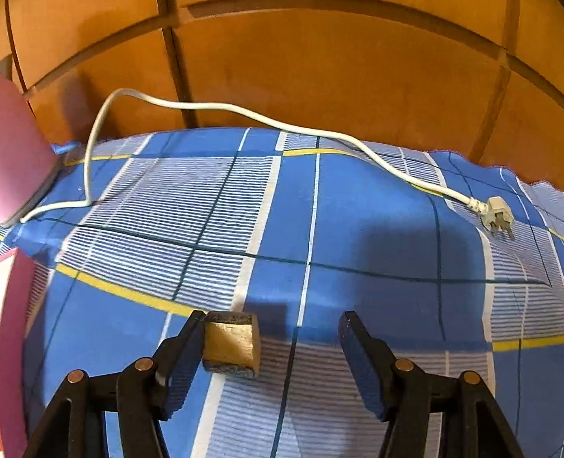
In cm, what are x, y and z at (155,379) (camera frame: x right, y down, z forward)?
(-4.1, 4.8, 6.2)

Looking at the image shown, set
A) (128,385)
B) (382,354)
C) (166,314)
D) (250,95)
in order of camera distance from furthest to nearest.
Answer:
(250,95) → (166,314) → (382,354) → (128,385)

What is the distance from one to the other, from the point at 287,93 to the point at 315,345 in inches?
10.09

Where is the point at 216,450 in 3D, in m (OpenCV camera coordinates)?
(-0.033, 0.111, 0.085)

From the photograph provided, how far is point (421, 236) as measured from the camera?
6.22 inches

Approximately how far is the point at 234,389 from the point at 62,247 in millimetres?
198

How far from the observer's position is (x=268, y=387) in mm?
111

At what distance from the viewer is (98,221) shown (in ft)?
0.610

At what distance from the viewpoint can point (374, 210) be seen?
17.6 centimetres

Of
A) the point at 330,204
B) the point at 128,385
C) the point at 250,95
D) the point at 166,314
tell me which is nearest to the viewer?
the point at 128,385

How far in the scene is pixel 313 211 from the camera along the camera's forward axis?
187 millimetres

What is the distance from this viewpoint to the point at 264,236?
175 millimetres

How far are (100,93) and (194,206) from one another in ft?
0.923

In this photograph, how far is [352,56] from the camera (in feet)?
0.692

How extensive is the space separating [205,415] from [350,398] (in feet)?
0.253

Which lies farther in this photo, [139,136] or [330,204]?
[139,136]

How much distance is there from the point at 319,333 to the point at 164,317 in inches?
3.70

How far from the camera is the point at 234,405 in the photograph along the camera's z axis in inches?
4.08

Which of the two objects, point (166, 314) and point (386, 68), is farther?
point (386, 68)

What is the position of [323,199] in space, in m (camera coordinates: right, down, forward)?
(0.032, -0.023, 0.191)

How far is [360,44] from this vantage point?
198 millimetres

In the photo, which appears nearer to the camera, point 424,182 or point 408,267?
point 408,267

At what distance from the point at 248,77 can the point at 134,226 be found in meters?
0.203
